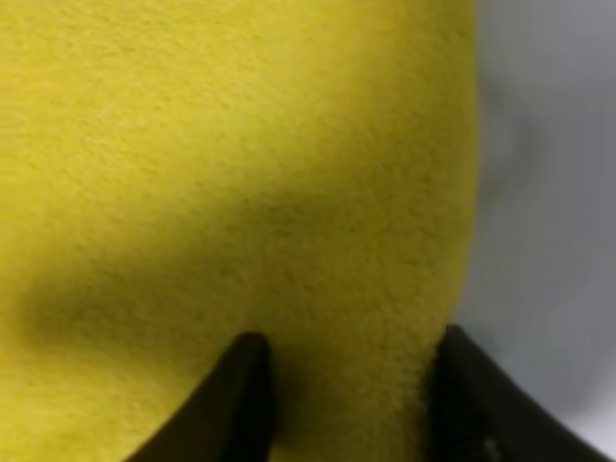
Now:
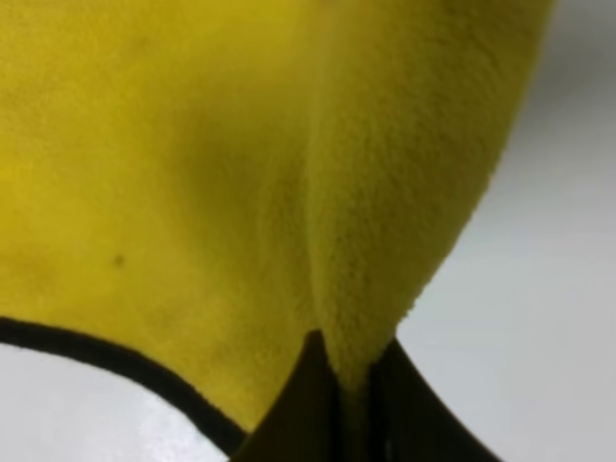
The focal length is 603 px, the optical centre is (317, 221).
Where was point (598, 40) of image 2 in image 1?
out of view
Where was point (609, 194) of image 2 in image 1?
out of view
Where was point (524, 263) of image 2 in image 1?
out of view
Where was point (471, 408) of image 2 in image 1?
out of view
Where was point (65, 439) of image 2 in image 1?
out of view
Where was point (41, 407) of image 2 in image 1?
out of view
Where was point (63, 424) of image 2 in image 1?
out of view
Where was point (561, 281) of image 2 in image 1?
out of view
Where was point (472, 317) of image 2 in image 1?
out of view
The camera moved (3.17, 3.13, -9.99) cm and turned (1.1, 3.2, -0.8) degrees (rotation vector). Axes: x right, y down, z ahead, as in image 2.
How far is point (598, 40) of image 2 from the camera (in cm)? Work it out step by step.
Same point in image 1: out of view, so can't triangulate
Estimated depth ≈ 21.8 cm
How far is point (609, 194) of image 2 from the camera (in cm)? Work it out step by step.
Same point in image 1: out of view, so can't triangulate
Estimated depth ≈ 22.6 cm
